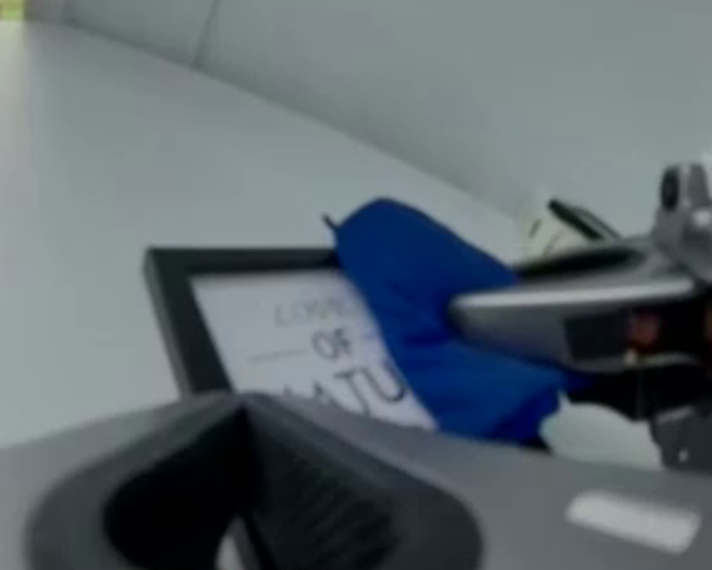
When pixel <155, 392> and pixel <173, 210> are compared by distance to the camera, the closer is pixel <155, 392>.
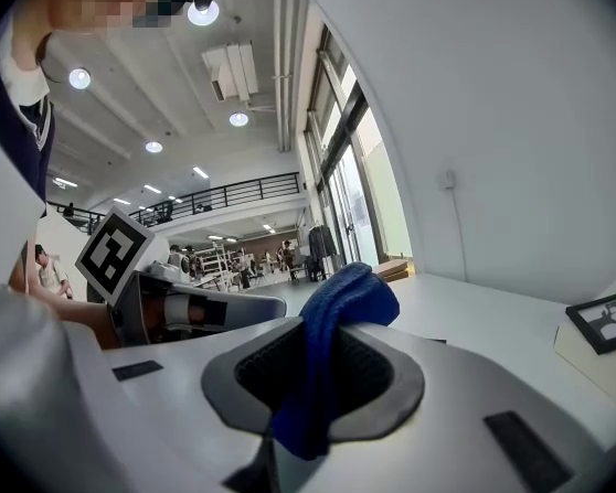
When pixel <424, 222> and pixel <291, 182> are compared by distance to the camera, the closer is pixel <424, 222>.
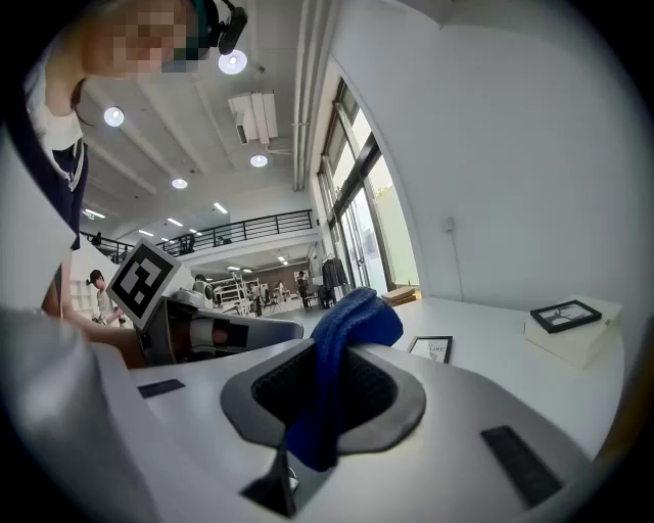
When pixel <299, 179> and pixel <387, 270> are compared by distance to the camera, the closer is pixel <387, 270>.
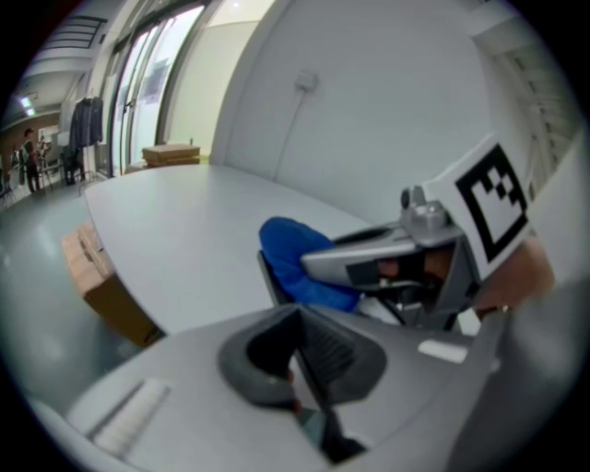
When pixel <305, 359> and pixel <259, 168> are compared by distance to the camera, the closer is pixel <305, 359>.
